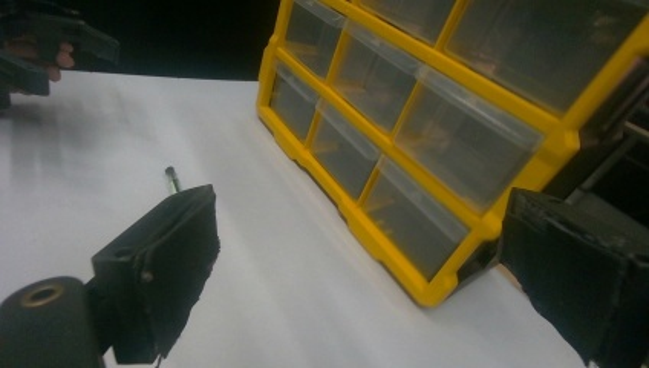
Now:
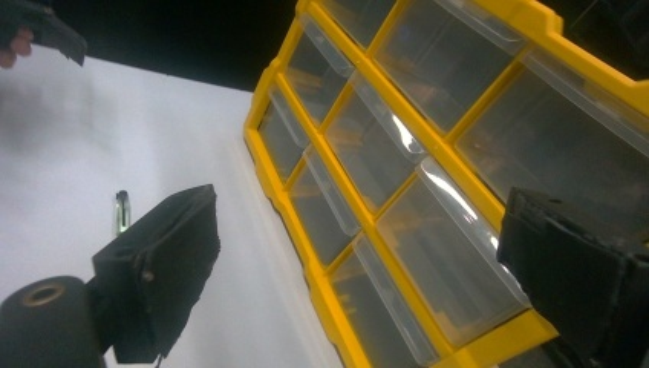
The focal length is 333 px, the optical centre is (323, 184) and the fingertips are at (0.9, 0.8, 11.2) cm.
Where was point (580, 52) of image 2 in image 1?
out of view
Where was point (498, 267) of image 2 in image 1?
[503, 130]
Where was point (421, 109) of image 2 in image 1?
[408, 30]
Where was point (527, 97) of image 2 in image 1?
out of view
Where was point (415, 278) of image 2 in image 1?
[437, 173]
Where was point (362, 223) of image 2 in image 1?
[381, 146]
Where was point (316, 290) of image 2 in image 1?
[353, 220]
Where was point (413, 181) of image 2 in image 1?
[417, 89]
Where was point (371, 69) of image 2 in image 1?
[360, 13]
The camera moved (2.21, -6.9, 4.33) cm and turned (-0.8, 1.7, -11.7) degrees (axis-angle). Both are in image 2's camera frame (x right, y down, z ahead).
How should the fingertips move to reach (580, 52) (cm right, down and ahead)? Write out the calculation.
Match in image 1: out of view, so can't triangulate
Depth by eye ≈ 17.8 cm
Right of the camera ≈ 13.9 cm
Down from the camera ≈ -7.1 cm
From the fingertips = (right, down, depth) - fingertips = (13.9, -7.1, 17.8) - (0.9, 0.8, 11.2) = (13.0, -7.9, 6.6) cm
Between the fingers? no
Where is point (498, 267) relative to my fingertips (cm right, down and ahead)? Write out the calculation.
Match in image 1: (503, 130)
Lens distortion: small
Corrected for the turn = (503, 130) rotated by (0.8, -1.7, 11.7) degrees = (498, 162)
Disparity in y = 162 - 267 = -105 px
Pixels from centre = 162 - 184 = -22 px
Depth = (focal length × move down - pixels from centre × move ahead) / disparity = (333 × (-6.9) - (-22) × 4.33) / (-105) = (-2297.7 - (-95.26)) / (-105) = -2202.44 / (-105) = 21.0 cm
Right of the camera = (x - centre x) × depth / focal length = (498 - 323) × 21.0 / 333 = 11.0 cm
Down from the camera = (y - centre y) × depth / focal length = (267 - 184) × 21.0 / 333 = 5.2 cm
From the fingertips = (right, down, depth) - fingertips = (11.0, 5.2, 21.0) - (0.9, 0.8, 11.2) = (10.1, 4.4, 9.8) cm
Between the fingers? no
